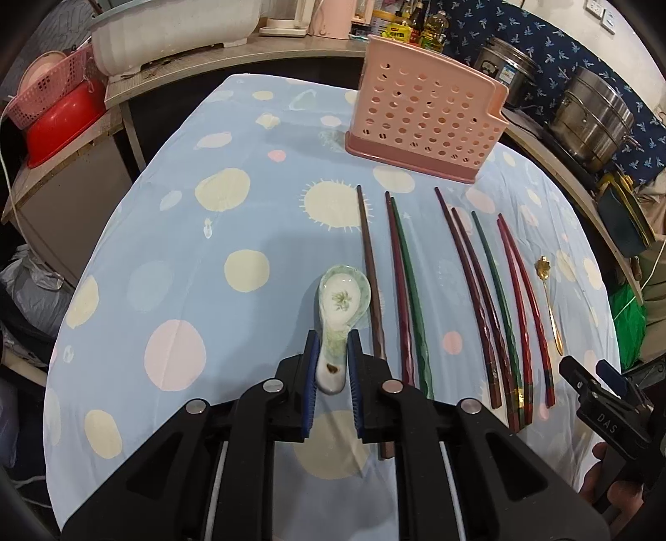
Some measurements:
Input: what is the distance from camera to the pink holder at column 425, row 121 minus the distance to the ceramic spoon at column 339, row 316
1. 1.3 cm
2. 2.3 cm
3. 4.3 cm
4. 8.0 cm
Output: 4
Input: Looking at this photo, would you say the spot at column 157, row 320 is nearer to the camera than the spot at column 394, row 217?
1. Yes
2. No
Output: 1
Input: Let me know the depth of the spot at column 293, row 405.
1. 12.3 cm
2. 7.3 cm
3. 20.7 cm
Output: 2
Input: Now find how far the ceramic spoon at column 339, row 316 is from the pink holder at column 425, row 121.
1. 4.4 cm
2. 7.6 cm
3. 23.1 cm
4. 13.3 cm
Output: 3
